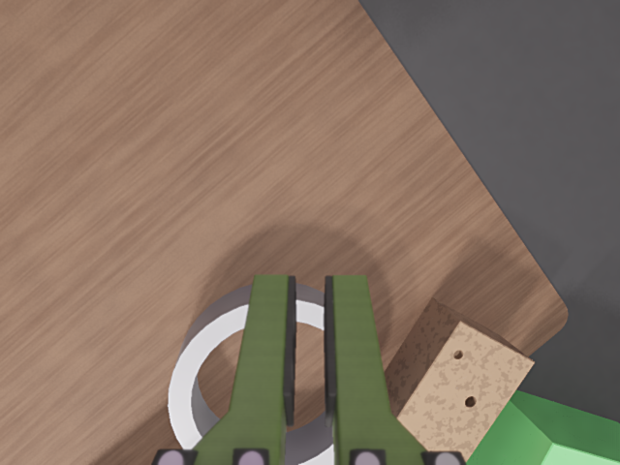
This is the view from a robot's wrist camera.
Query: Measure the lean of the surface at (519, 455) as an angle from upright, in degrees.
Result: 0
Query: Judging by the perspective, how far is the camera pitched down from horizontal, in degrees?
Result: 75
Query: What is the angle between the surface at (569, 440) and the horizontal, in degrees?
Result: 90
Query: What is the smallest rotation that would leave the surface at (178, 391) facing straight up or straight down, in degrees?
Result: 0
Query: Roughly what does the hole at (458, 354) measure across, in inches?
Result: 0.2
